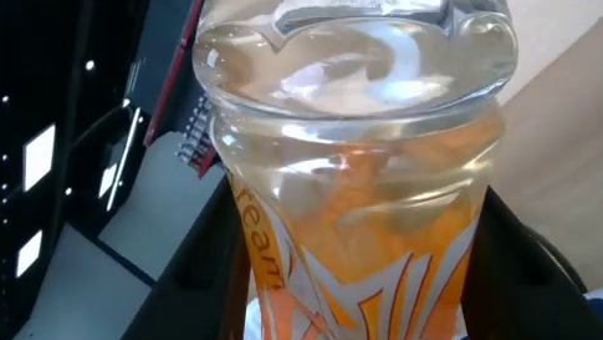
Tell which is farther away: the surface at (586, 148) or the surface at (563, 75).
The surface at (563, 75)
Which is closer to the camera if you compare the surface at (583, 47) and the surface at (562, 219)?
The surface at (562, 219)
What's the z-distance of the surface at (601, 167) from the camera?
About 278 millimetres
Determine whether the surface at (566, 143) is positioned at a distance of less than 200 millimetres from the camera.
No
